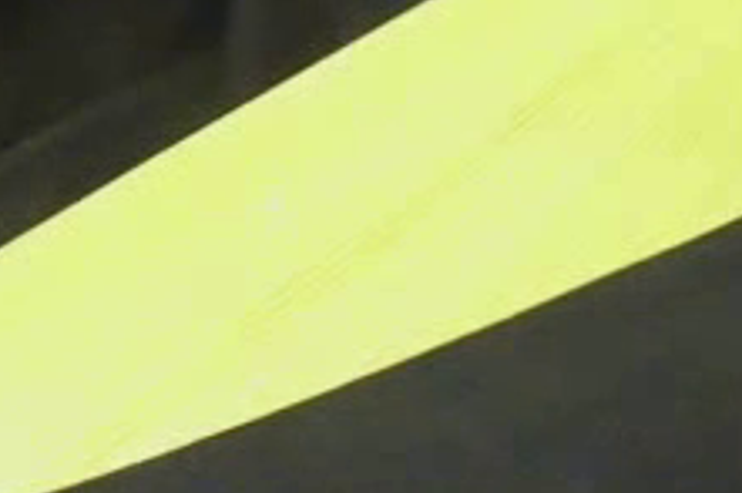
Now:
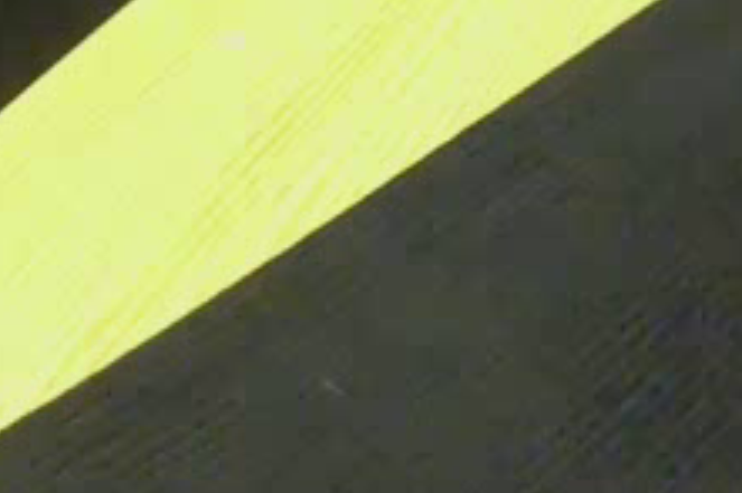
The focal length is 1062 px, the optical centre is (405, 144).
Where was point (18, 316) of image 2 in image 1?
[46, 416]
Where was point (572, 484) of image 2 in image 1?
out of view
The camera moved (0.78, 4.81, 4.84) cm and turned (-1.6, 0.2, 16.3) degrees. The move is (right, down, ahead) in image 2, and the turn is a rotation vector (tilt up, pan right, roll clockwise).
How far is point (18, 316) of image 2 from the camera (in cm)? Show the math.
Match in image 1: (46, 416)
Lens distortion: too large to triangulate
Depth by eye ≈ 17.2 cm
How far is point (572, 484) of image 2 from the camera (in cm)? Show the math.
Match in image 1: out of view, so can't triangulate
Depth by eye ≈ 14.6 cm
